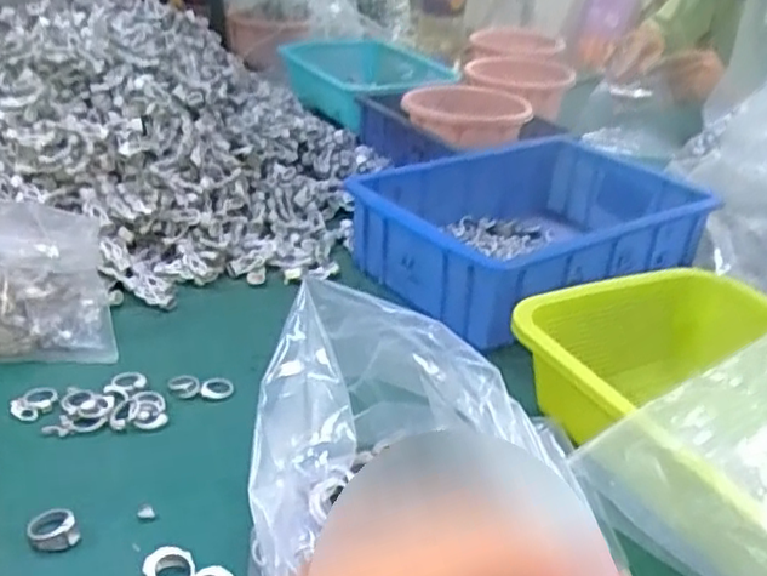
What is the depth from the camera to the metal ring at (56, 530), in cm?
42.7
